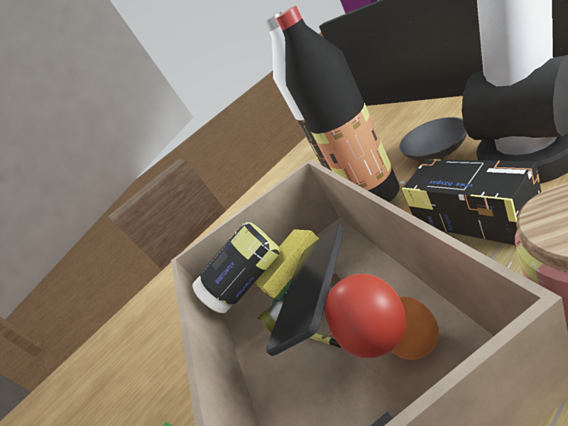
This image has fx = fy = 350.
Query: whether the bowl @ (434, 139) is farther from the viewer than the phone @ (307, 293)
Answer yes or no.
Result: yes
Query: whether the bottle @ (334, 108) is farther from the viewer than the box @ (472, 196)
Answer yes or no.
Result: yes
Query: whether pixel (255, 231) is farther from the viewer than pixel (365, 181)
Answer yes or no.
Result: no
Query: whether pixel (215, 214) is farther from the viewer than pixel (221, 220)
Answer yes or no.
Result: yes
